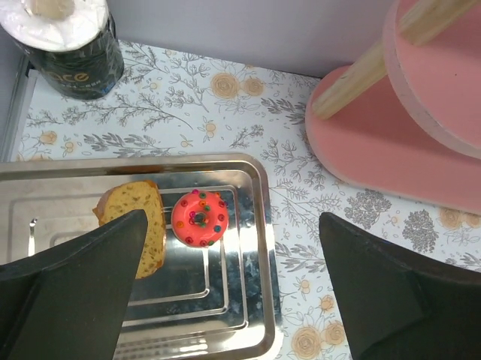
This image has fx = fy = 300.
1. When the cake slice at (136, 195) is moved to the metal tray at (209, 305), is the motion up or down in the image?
down
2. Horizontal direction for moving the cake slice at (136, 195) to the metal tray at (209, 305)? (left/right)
right
